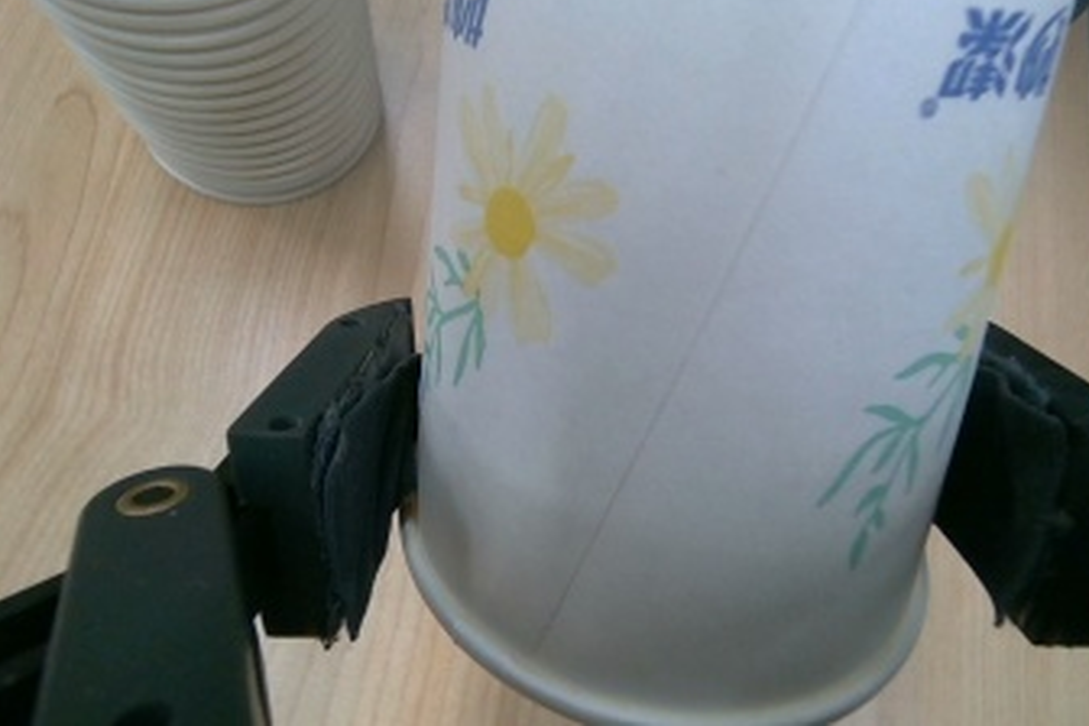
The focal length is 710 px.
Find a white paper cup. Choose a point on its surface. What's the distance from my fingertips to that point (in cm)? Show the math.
Where the fingertips would meet: pixel (642, 350), depth ~ 11.2 cm
White paper cup: pixel (740, 124), depth ~ 5.4 cm
Forward = object depth - fingertip depth = 5.4 - 11.2 = -5.8 cm
Right of the fingertips ~ 0.3 cm
Down from the fingertips ~ -1.8 cm
Total distance = sqrt(forward**2 + right**2 + down**2) = sqrt((-5.8)**2 + 0.3**2 + (-1.8)**2) = 6.1 cm
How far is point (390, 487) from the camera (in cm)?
8.9
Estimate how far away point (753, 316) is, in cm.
5.9
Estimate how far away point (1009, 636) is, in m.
0.210
